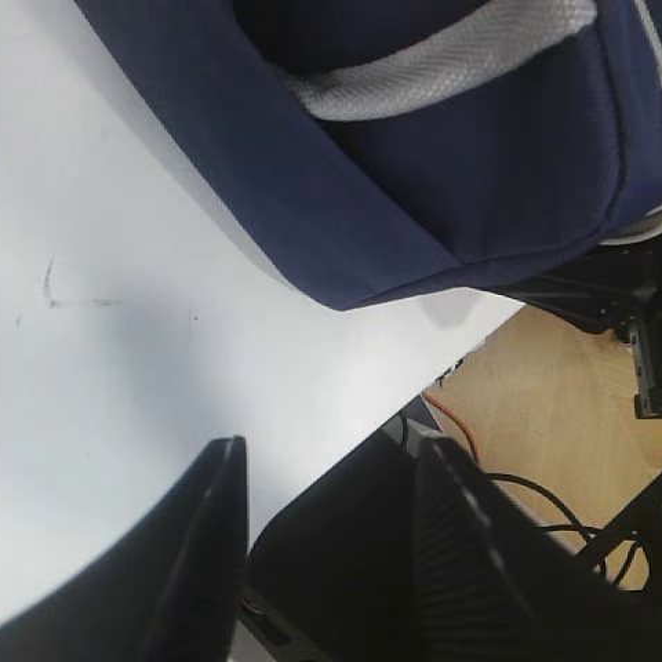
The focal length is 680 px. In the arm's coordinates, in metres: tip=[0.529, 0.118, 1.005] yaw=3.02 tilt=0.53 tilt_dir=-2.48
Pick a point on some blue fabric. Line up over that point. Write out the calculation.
Blue fabric: at (479, 189)
Where the gripper would land: (153, 380)
Gap right in the picture ≈ 0.072 m
Gap up in the picture ≈ 0.070 m
Picture right, in the arm's axes = (cos(yaw), sin(yaw)) = (cos(3.02), sin(3.02)) = (-0.993, 0.121)
Picture up, in the arm's axes = (-sin(yaw), cos(yaw)) = (-0.121, -0.993)
Move = gap right · picture right + gap up · picture up = 0.072 · (-0.993, 0.121) + 0.070 · (-0.121, -0.993) = (-0.080, -0.061) m
Goal = tip + move = (0.529, 0.118) + (-0.080, -0.061) = (0.449, 0.057) m
Distance to move = √((-0.080)² + (-0.061)²) = 0.101 m
Already lined up (within 0.02 m)? 0.101 ≥ 0.02, so no
